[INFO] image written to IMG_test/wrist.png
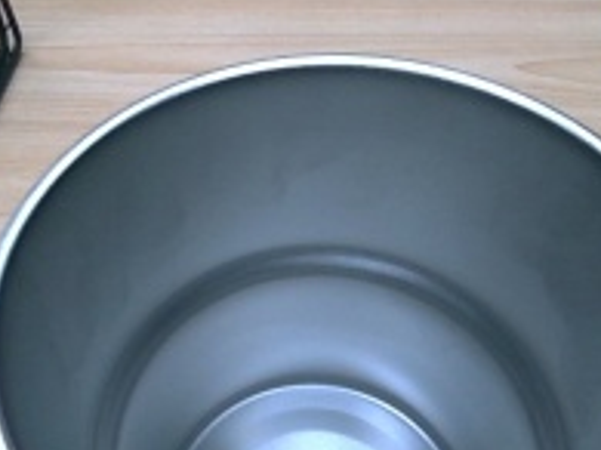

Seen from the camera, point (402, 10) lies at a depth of 26 cm.
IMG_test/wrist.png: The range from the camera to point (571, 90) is 23 cm.
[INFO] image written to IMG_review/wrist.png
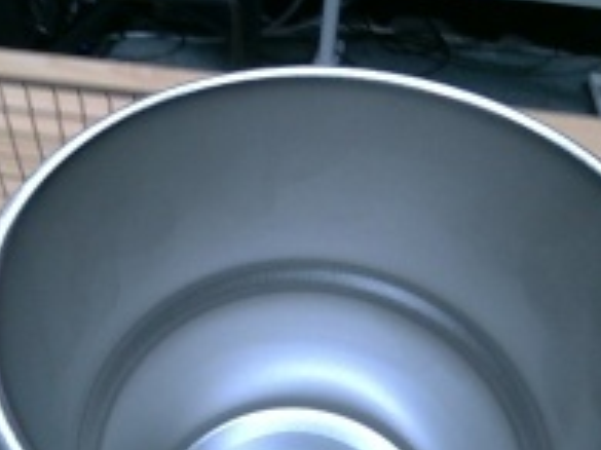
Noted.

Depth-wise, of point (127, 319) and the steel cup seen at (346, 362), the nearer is point (127, 319).
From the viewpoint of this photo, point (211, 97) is 10 cm away.
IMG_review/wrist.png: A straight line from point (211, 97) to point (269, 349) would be 5 cm long.
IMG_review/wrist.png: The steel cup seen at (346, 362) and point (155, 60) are 186 cm apart.
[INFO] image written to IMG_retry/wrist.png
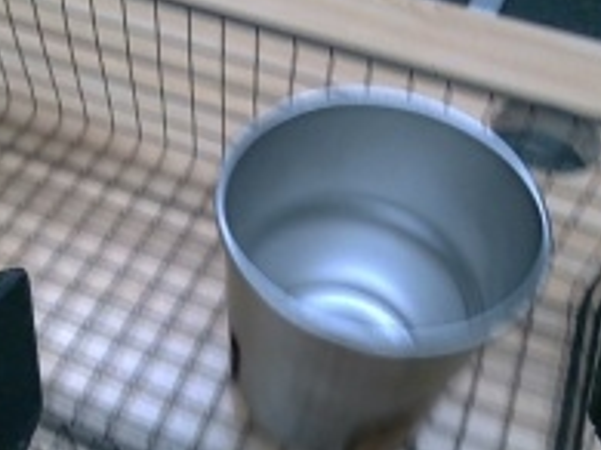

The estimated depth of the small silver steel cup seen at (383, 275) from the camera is 22 cm.
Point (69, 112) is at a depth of 30 cm.
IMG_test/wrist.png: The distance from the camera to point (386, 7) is 26 cm.
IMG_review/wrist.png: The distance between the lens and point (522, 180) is 10 cm.
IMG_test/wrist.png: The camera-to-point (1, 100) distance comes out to 22 cm.
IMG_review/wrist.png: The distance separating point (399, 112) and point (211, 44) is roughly 194 cm.
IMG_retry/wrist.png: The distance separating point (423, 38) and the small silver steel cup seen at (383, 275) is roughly 18 cm.
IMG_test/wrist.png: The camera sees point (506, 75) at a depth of 23 cm.
